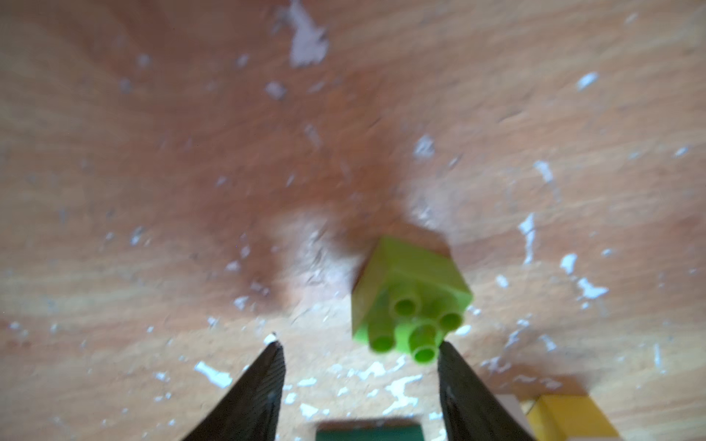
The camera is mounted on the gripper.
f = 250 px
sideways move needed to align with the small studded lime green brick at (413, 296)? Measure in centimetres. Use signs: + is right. +1.7
